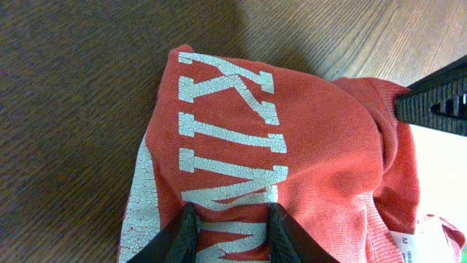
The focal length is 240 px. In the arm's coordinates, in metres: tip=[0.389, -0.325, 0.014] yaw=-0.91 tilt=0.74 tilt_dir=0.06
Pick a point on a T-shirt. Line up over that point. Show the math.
T-shirt: at (266, 134)
Spot straight below the gripper: (231, 215)
Offset right in the image ≈ 0.009 m
Offset up in the image ≈ 0.032 m
Image right, in the arm's axes = (cos(yaw), sin(yaw)) = (cos(-0.91), sin(-0.91)) = (0.614, -0.790)
Image up, in the arm's axes = (-sin(yaw), cos(yaw)) = (0.790, 0.614)
Move = offset right · image right + offset up · image up = 0.009 · (0.614, -0.790) + 0.032 · (0.790, 0.614) = (0.031, 0.013) m
Goal = tip + move = (0.389, -0.325) + (0.031, 0.013) = (0.420, -0.312) m
Distance to move = √(0.031² + 0.013²) = 0.034 m
Already lined up (within 0.02 m)? 0.034 ≥ 0.02, so no
